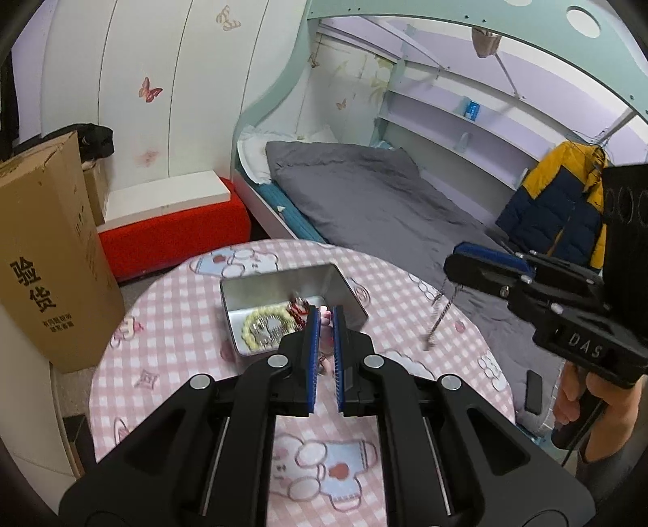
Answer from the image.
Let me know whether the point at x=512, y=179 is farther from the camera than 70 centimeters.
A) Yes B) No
A
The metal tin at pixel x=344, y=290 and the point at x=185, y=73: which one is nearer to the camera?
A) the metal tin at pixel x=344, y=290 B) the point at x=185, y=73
A
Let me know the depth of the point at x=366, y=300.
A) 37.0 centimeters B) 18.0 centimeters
A
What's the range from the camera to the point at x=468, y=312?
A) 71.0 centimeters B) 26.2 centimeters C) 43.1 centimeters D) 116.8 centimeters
A
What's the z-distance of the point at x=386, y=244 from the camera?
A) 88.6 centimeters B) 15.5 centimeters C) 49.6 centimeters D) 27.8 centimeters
A
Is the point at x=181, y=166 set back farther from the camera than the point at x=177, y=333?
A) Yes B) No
A
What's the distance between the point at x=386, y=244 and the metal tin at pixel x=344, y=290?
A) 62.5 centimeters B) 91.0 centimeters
A
